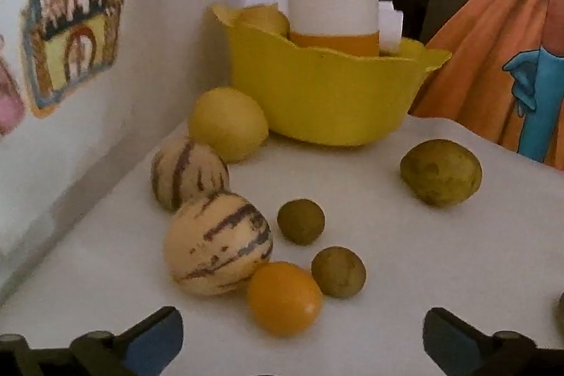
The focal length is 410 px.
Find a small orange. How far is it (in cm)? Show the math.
Pixel: (285, 299)
Edges: (264, 265), (302, 330)
Size in the image = √((302 - 264)² + (330 - 265)²) = 75 px
Actual size ≈ 3.5 cm
Distance from the camera = focal length · actual size / size in the image = 410 · 3.5 / 75 = 19.1 cm
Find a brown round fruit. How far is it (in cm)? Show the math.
Pixel: (337, 269)
Edges: (325, 249), (353, 295)
Size in the image = √((353 - 325)² + (295 - 249)²) = 54 px
Actual size ≈ 2.9 cm
Distance from the camera = focal length · actual size / size in the image = 410 · 2.9 / 54 = 22.0 cm
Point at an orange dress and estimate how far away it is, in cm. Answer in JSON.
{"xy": [546, 5], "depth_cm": 54.4}
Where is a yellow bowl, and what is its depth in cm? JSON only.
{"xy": [331, 98], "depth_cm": 30.4}
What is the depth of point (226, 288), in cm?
18.9
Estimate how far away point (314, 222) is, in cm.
24.2
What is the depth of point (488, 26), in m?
0.591
